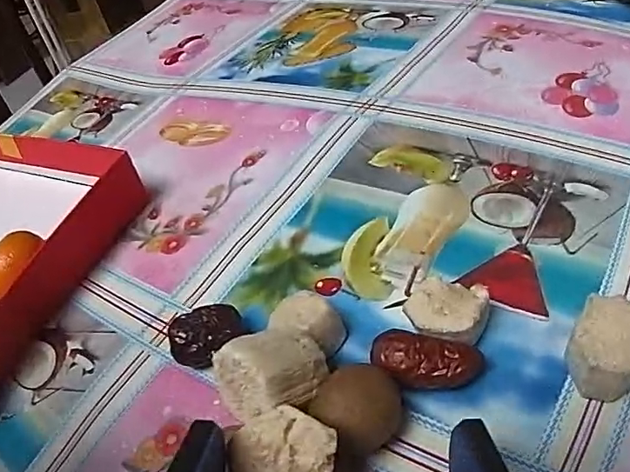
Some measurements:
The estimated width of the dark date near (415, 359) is 0.015 m.
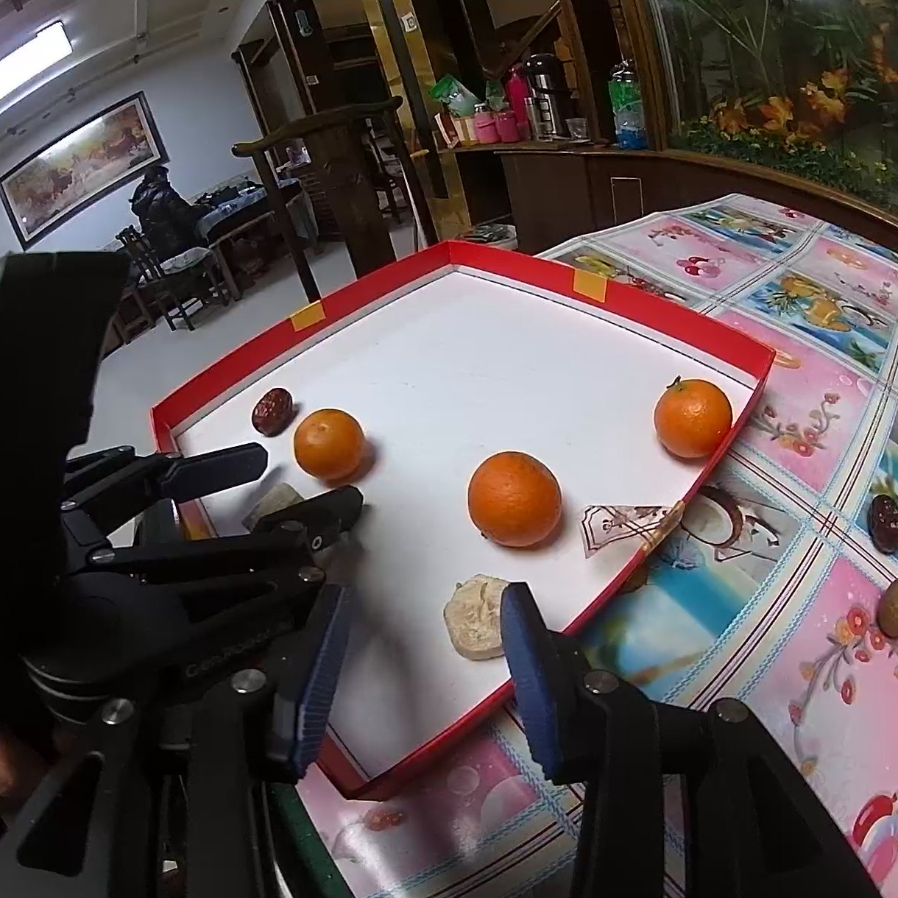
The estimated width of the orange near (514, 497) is 0.032 m.
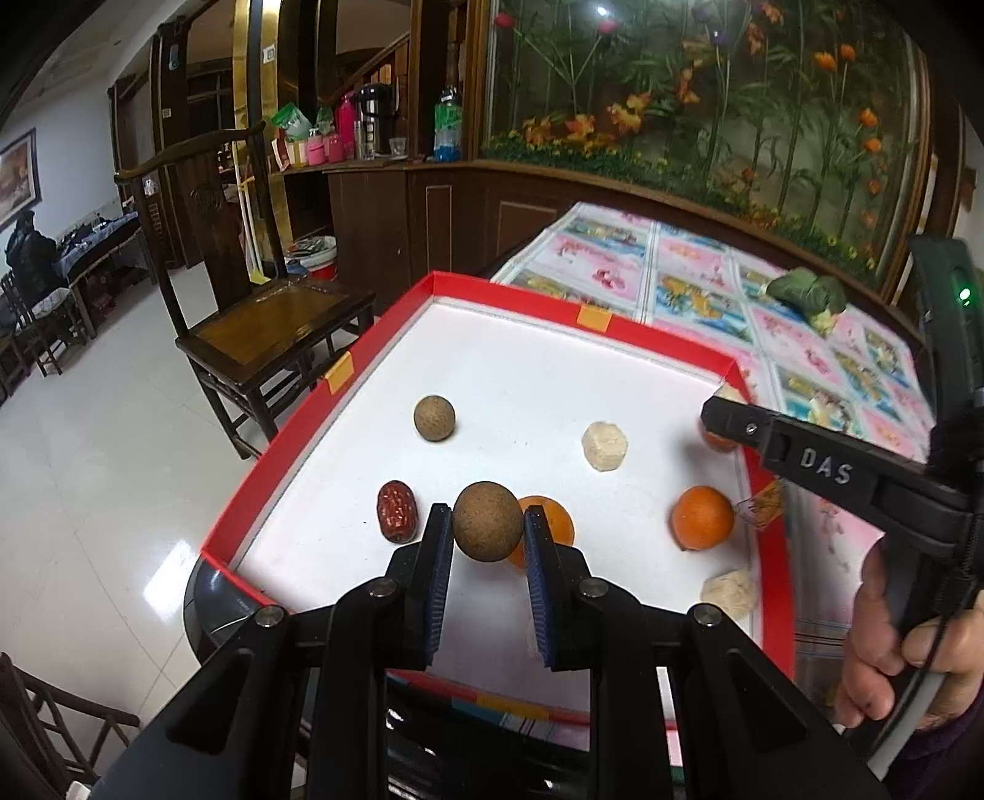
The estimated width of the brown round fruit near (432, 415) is 0.022 m.
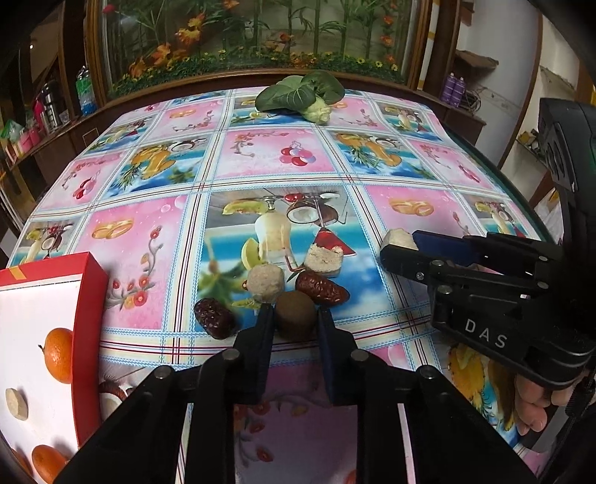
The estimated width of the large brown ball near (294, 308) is 0.021 m.
